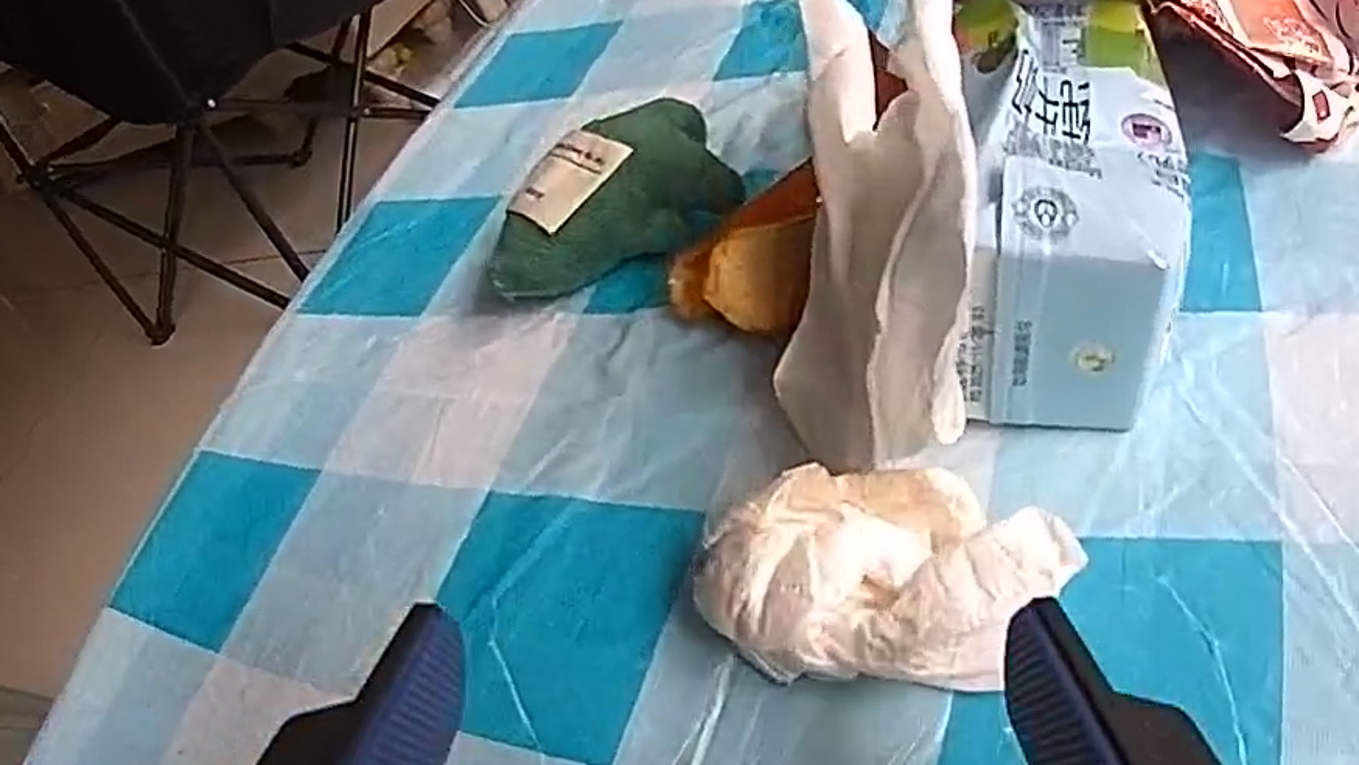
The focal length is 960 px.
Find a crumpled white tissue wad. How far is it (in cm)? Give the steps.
Position in the image: (874, 565)
Edge pixels: (882, 679), (894, 470)
Span in pixels = √((894 − 882)² + (679 − 470)²) = 209 px
Real span ≈ 3.4 cm
Depth = focal length × real span ÷ span in pixels = 960 × 3.4 ÷ 209 = 15.6 cm
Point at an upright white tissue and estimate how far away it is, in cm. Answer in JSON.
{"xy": [891, 269], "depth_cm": 15.5}
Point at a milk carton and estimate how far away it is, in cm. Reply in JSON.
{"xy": [1076, 257], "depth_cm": 14.4}
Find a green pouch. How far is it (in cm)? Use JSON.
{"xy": [613, 195], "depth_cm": 23.8}
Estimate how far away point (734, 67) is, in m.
0.311
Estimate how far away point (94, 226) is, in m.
1.651
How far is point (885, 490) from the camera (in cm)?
15.5
